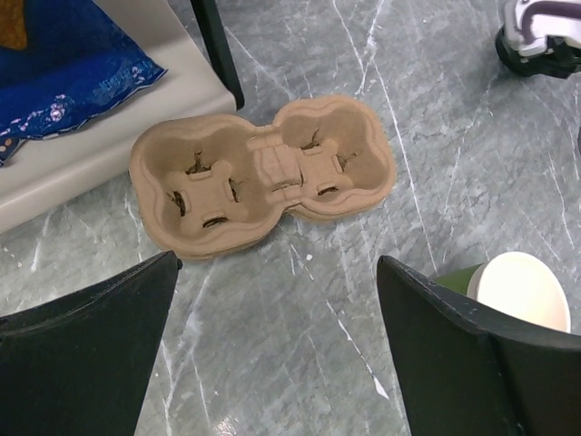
Which object, the spot at pixel (x=270, y=258) or the spot at pixel (x=70, y=381), has more distance to the camera?
Options: the spot at pixel (x=70, y=381) | the spot at pixel (x=270, y=258)
Answer:
the spot at pixel (x=270, y=258)
Could you work out the distance between the spot at pixel (x=334, y=246) and the spot at pixel (x=64, y=159)?
Options: 3.6 cm | 24.7 cm | 6.8 cm | 13.0 cm
Answer:
24.7 cm
Check which of the spot at pixel (x=64, y=159) and the spot at pixel (x=287, y=272) is farther from the camera.
Options: the spot at pixel (x=287, y=272) | the spot at pixel (x=64, y=159)
Answer:
the spot at pixel (x=287, y=272)
Is the gap between the camera and the spot at pixel (x=52, y=18) smaller than 20 cm?
Options: Yes | No
Answer:
No
The spot at pixel (x=334, y=246) is it farther from camera than the spot at pixel (x=501, y=99)?
Options: No | Yes
Answer:
No
